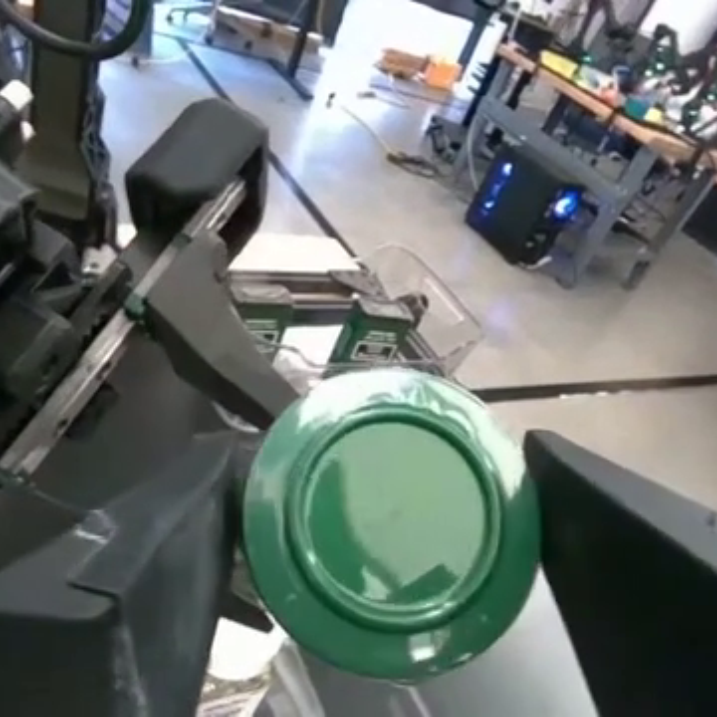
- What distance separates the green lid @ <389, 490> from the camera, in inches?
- Maybe 3.7 in.
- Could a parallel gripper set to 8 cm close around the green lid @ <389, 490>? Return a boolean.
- True
